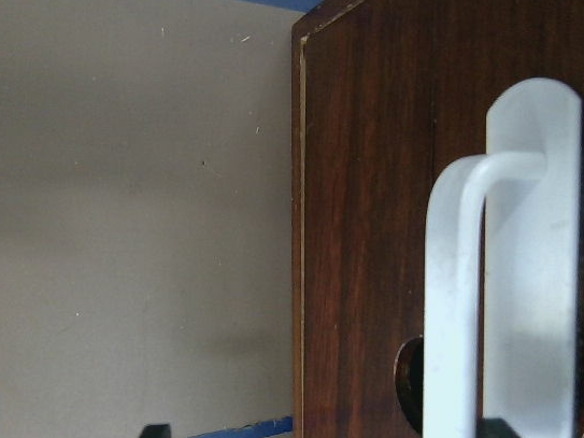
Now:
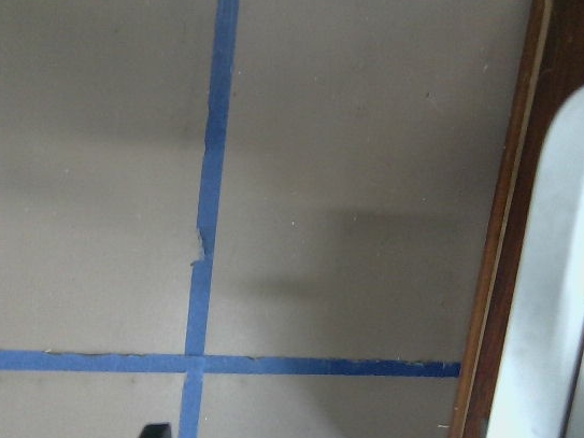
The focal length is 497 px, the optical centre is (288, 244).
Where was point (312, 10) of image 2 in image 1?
[58, 95]
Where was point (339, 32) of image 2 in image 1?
[93, 113]
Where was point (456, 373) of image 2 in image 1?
[289, 427]
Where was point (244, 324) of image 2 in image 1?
[40, 432]
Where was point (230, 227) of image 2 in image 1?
[3, 332]
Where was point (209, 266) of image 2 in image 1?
out of view
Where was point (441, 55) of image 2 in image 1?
[209, 122]
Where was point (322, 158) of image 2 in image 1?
[98, 242]
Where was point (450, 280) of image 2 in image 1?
[263, 337]
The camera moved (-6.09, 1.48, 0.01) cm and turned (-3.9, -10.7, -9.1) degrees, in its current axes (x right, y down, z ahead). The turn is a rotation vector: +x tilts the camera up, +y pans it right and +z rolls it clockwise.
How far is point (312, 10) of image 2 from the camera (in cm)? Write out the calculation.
Match in image 1: (58, 95)
Lens distortion: small
Corrected for the turn = (58, 95) rotated by (3.9, 10.7, 9.1) degrees = (186, 41)
Shift in x = 186 - 312 = -126 px
Pixels from centre = 186 - 288 = -102 px
Depth = (focal length * move right - pixels from centre * move ahead) / shift = (497 * (-6.09) - (-102) * 0.01) / (-126) = (-3026.73 - (-1.02)) / (-126) = -3025.71 / (-126) = 24.0 cm
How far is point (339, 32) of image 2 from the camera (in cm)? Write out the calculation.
Match in image 1: (93, 113)
Lens distortion: small
Corrected for the turn = (93, 113) rotated by (3.9, 10.7, 9.1) degrees = (215, 62)
Shift in x = 215 - 339 = -124 px
Pixels from centre = 215 - 288 = -73 px
Depth = (focal length * move right - pixels from centre * move ahead) / shift = (497 * (-6.09) - (-73) * 0.01) / (-124) = (-3026.73 - (-0.73)) / (-124) = -3026 / (-124) = 24.4 cm
